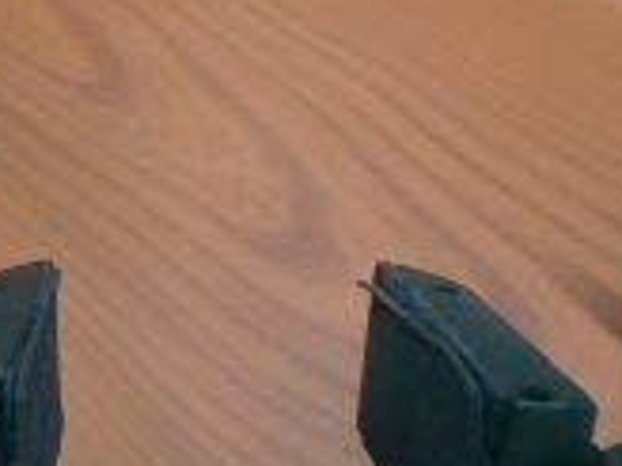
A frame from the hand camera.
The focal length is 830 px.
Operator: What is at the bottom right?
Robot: It is a dark gripper finger with a hole in its top.
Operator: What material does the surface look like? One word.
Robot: Wood
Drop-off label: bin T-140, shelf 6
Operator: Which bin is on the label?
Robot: The label says bin T-140.
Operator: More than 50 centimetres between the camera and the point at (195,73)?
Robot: nope
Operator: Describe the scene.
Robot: Two dark gripper fingers reach in from the bottom of the view, held apart with nothing between them. Beyond them is a brown surface with wavy, darker grain lines, and no separate objects are clearly visible on it.
